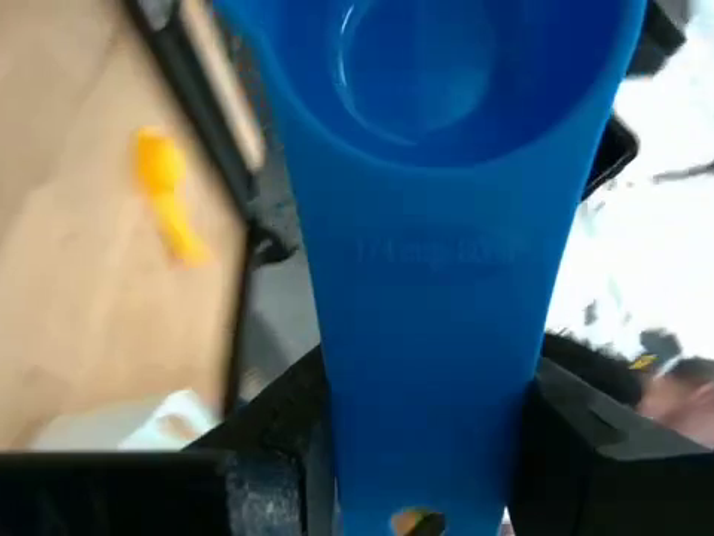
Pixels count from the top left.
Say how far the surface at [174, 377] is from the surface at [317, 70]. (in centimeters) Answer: 40.6 cm
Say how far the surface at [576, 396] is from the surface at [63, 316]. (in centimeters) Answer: 31.1 cm
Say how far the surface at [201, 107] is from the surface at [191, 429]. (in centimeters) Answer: 33.5 cm
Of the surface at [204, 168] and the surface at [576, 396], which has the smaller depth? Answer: the surface at [576, 396]
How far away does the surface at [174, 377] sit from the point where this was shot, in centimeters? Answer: 42.1 cm
